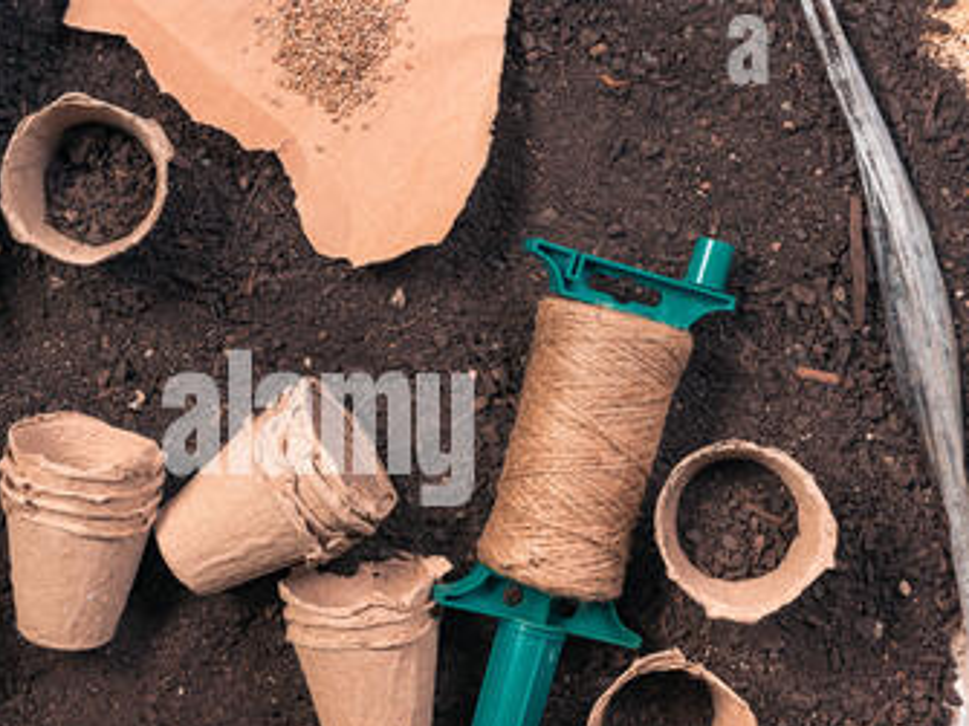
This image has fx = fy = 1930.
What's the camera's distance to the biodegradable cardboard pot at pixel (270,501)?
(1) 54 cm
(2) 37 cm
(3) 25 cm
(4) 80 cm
(4) 80 cm
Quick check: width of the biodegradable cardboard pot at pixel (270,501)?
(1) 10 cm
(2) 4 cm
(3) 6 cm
(3) 6 cm
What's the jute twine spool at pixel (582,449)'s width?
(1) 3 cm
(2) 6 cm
(2) 6 cm
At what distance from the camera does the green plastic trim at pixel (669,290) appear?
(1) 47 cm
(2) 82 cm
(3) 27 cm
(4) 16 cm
(2) 82 cm
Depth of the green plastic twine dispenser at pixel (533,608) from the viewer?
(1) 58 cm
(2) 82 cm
(2) 82 cm
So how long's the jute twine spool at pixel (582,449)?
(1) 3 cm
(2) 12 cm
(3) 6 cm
(2) 12 cm
